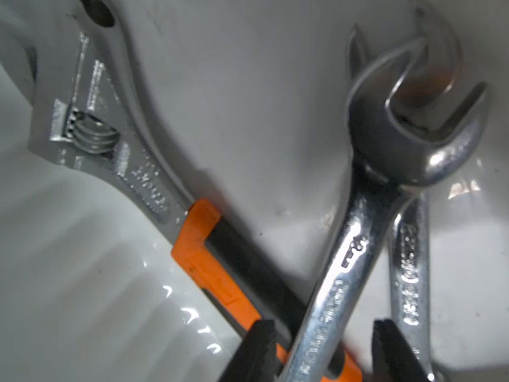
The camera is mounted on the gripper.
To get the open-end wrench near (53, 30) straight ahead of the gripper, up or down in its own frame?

Up.

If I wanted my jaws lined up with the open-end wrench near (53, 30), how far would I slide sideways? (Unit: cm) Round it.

7 cm to the left.

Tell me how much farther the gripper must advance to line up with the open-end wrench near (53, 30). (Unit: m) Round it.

Approx. 0.03 m.

